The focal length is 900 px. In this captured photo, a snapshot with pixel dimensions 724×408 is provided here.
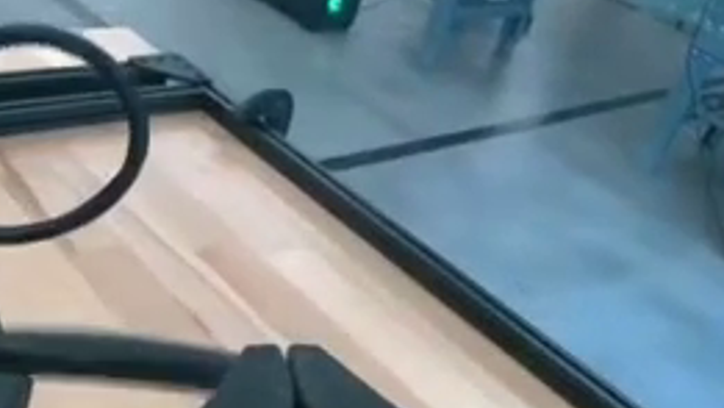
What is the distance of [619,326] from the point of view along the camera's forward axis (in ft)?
8.769

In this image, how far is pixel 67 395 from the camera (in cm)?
49.5

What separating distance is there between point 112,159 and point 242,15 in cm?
305.7

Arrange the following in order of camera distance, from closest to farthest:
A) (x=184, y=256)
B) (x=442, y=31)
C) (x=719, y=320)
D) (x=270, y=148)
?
(x=184, y=256), (x=270, y=148), (x=719, y=320), (x=442, y=31)

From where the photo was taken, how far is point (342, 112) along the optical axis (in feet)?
10.388

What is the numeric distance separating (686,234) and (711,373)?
2.707 ft

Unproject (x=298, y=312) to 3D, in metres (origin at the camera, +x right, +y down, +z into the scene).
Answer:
(-0.047, 0.076, 0.637)

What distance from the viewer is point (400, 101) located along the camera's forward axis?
340.6cm

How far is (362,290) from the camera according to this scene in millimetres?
683

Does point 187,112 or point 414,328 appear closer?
point 414,328

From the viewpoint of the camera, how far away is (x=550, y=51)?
4437mm

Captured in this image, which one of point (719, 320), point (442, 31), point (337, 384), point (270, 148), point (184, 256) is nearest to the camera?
point (337, 384)

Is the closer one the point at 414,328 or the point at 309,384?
the point at 309,384

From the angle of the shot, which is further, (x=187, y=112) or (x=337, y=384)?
(x=187, y=112)

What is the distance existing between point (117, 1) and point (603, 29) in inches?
102.65

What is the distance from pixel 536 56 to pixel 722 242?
1309 millimetres

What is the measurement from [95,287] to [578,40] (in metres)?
4.296

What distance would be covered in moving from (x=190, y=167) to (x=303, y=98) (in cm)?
242.9

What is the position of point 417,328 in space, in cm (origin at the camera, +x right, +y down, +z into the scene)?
(3.7, 9.0, 66.3)

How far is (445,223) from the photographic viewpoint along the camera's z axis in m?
2.834

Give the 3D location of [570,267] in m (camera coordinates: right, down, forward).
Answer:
(0.609, 0.195, 2.859)

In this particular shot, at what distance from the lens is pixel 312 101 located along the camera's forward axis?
3.164m

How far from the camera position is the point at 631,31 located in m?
5.017
